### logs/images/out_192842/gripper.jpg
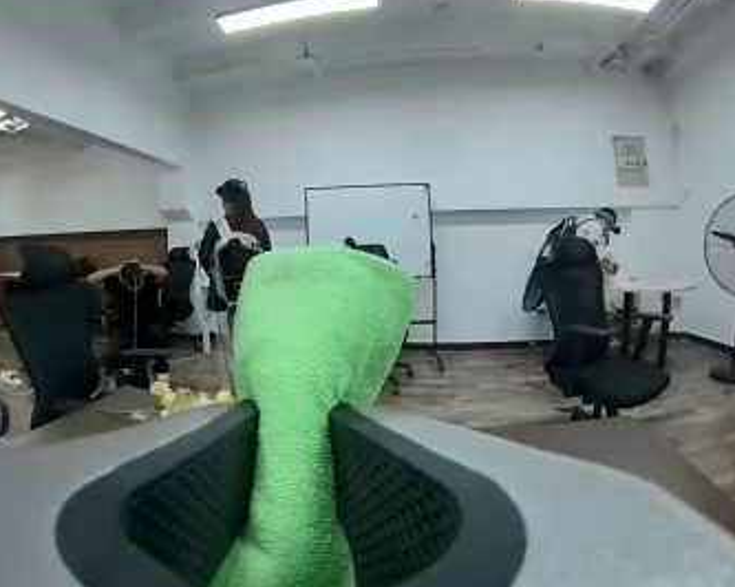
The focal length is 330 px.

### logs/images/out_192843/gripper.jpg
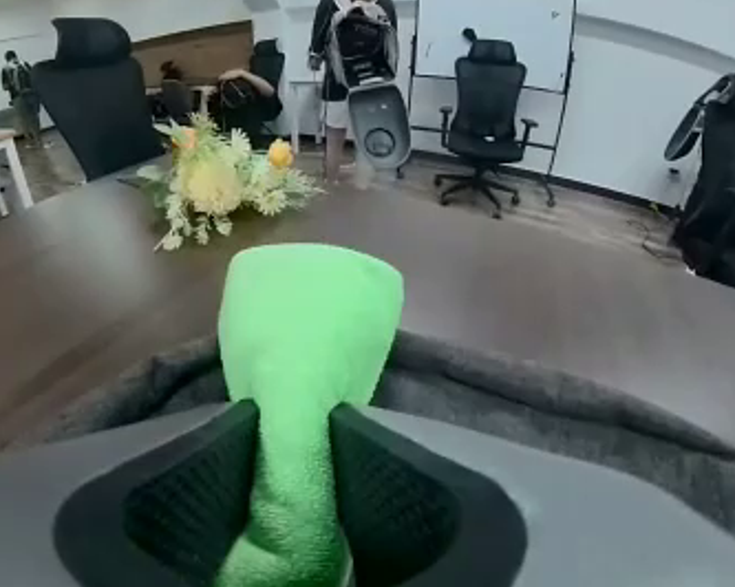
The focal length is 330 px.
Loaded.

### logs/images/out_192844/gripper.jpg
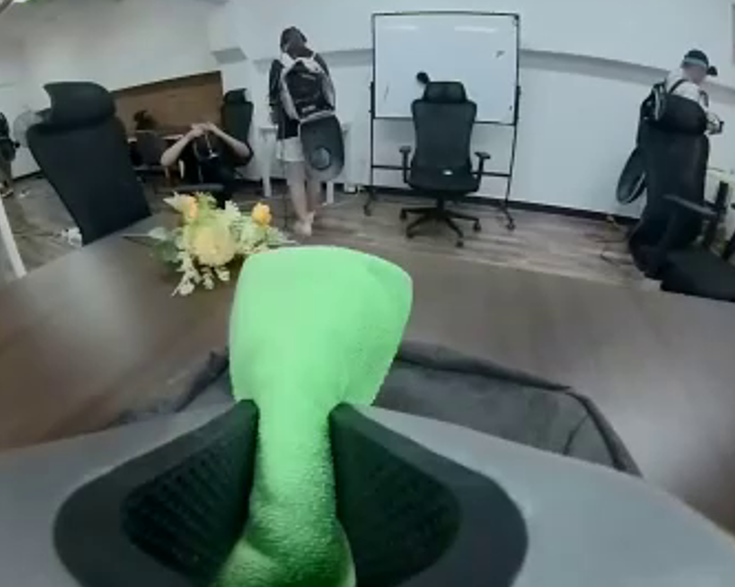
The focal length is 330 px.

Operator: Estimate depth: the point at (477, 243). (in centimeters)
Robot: 238
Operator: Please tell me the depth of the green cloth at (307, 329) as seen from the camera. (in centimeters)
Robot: 10
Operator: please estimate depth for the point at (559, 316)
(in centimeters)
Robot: 40
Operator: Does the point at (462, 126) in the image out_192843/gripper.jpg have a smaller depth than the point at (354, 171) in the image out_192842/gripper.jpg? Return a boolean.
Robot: true
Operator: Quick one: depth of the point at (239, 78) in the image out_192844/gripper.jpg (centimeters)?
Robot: 281
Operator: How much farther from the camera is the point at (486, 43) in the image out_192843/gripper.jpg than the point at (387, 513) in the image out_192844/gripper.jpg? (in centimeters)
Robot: 184
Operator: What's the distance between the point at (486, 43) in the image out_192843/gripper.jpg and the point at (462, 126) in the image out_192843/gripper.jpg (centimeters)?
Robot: 62
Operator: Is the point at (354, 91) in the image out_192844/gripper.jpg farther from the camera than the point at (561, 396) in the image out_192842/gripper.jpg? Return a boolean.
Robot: true
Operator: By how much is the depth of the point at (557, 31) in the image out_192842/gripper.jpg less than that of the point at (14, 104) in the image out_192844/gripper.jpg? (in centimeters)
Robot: 78
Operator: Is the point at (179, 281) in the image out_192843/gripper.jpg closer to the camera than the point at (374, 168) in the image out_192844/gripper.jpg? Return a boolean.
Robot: true
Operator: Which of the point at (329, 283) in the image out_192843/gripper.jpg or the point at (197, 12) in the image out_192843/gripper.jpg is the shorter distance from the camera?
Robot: point at (329, 283) in the image out_192843/gripper.jpg
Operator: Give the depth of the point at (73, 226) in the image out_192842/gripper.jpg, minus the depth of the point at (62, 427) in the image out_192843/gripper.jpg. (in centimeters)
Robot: 330
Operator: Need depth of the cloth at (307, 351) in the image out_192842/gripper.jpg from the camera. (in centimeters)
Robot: 10
